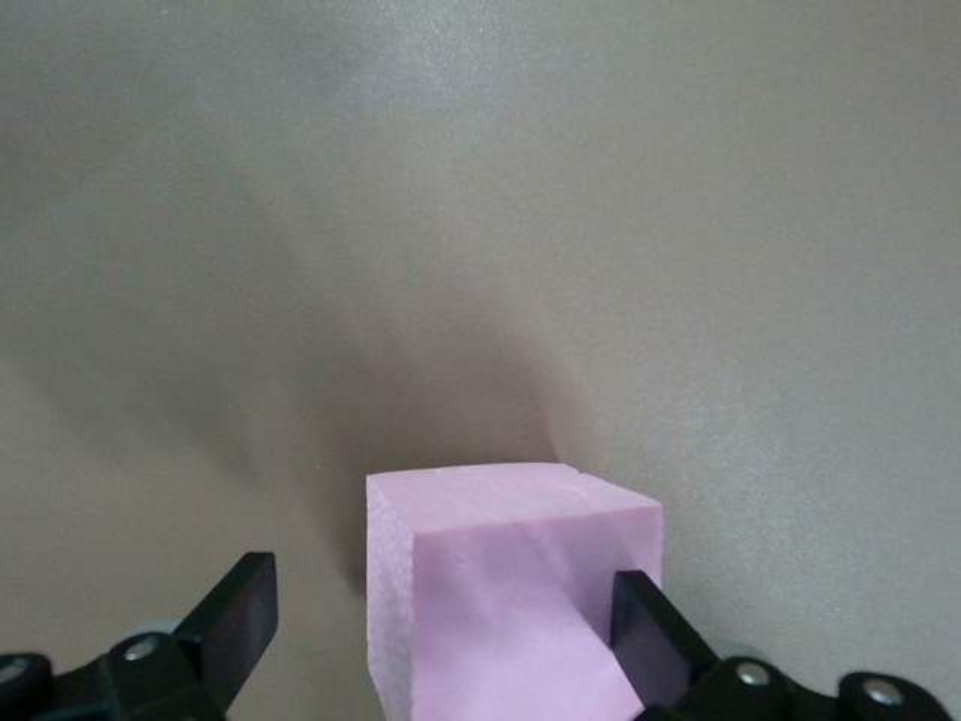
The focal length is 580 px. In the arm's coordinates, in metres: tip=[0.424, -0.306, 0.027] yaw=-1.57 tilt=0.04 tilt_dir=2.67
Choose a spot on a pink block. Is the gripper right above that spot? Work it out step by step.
Pink block: pixel (496, 559)
Going straight down, the gripper lands at: (448, 587)
Gap right in the picture: about 0.014 m
Gap up in the picture: about 0.022 m
Picture right, in the arm's axes = (cos(yaw), sin(yaw)) = (cos(-1.57), sin(-1.57)) = (0.001, -1.000)
Picture up, in the arm's axes = (-sin(yaw), cos(yaw)) = (1.000, 0.001)
Move = gap right * picture right + gap up * picture up = 0.014 * (0.001, -1.000) + 0.022 * (1.000, 0.001) = (0.022, -0.014) m
New position = tip + move = (0.424, -0.306) + (0.022, -0.014) = (0.446, -0.320) m
Length of the move = sqrt(0.022^2 + (-0.014)^2) = 0.026 m
Lined up (within 0.02 m)? 0.026 >= 0.02, so no
